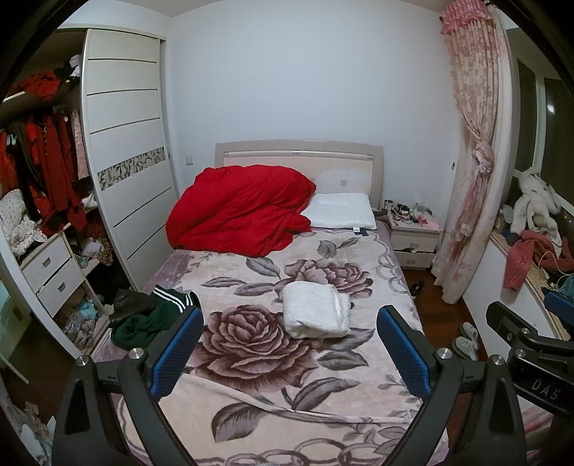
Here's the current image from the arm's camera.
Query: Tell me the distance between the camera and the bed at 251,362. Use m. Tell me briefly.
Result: 0.70 metres from the camera.
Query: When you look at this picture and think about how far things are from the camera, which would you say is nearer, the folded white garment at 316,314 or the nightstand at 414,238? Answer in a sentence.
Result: The folded white garment is closest.
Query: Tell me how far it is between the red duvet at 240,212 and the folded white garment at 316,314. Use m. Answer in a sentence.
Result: It comes to 0.82 metres.
